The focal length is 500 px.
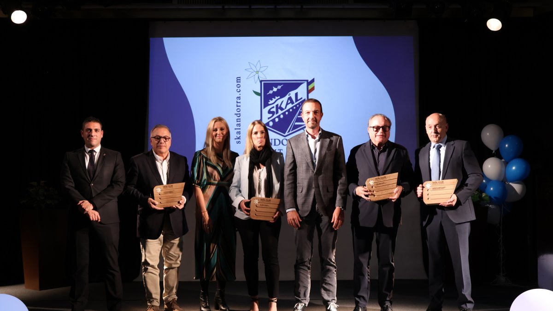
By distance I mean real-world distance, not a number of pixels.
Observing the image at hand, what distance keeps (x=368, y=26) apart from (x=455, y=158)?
2.84 meters

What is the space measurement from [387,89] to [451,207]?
254 cm

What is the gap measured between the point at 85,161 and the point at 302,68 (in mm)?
3001

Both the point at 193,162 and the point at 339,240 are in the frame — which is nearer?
the point at 193,162

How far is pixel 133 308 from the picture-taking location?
176 inches

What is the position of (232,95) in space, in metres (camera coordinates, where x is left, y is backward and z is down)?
(0.54, -6.14, -0.73)

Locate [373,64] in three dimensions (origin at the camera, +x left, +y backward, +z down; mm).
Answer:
(-1211, -6242, -1128)

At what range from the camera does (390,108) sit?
20.4 feet

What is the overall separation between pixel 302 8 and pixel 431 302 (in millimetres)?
3967

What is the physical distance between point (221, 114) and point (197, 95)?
0.38 metres

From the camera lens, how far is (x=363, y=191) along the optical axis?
156 inches

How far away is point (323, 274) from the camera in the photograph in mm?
3975

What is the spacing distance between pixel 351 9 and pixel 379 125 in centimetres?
306

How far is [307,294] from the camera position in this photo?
13.1 feet

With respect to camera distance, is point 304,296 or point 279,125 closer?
point 304,296

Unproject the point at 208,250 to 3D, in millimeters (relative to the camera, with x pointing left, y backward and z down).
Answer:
(562, -4184, 794)

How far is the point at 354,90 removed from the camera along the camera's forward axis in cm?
618

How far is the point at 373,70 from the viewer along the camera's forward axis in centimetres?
623

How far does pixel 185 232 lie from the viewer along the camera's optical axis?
422 cm

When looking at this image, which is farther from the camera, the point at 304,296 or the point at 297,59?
the point at 297,59

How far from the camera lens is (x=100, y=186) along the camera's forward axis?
414 cm
